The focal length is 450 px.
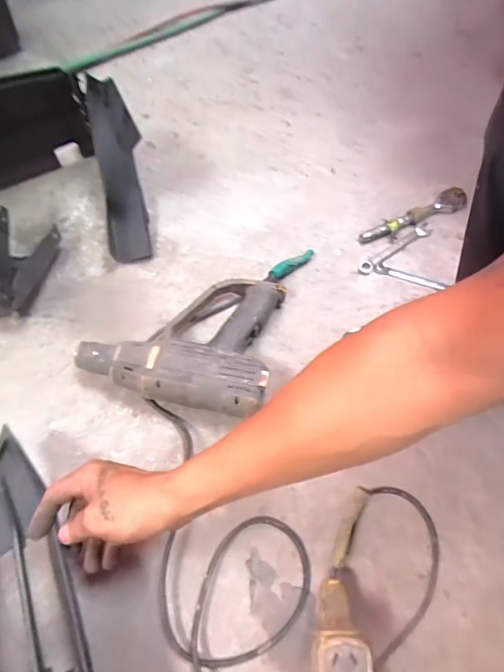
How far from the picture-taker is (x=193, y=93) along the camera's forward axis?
794 mm

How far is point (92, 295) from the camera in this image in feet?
2.081

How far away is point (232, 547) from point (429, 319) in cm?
35.1

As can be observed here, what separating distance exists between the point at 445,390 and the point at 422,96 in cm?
72.5

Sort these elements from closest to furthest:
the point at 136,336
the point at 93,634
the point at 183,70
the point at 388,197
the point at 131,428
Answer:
the point at 93,634
the point at 131,428
the point at 136,336
the point at 388,197
the point at 183,70

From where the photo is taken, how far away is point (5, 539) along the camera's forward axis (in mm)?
417

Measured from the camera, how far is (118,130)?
561 millimetres

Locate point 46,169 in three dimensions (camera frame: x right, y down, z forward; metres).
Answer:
(-0.328, -0.266, 0.723)

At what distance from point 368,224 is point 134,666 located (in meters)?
0.639

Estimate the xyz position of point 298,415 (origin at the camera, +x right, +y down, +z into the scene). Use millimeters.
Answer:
(34, 57, 326)

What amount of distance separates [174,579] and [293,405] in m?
0.282

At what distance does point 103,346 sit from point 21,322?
5.75 inches

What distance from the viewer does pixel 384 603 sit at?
0.486 m

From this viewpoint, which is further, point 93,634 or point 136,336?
point 136,336

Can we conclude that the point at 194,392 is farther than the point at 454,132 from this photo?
No

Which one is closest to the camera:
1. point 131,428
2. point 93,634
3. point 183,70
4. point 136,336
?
point 93,634

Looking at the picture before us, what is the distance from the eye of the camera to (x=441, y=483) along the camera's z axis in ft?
1.776

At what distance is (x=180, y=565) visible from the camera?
48.5cm

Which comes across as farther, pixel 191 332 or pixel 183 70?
pixel 183 70

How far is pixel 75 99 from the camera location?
63.2 centimetres

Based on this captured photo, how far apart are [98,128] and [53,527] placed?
485 millimetres

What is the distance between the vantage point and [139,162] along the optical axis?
737 millimetres

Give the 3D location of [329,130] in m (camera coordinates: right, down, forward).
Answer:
(0.135, -0.359, 0.791)
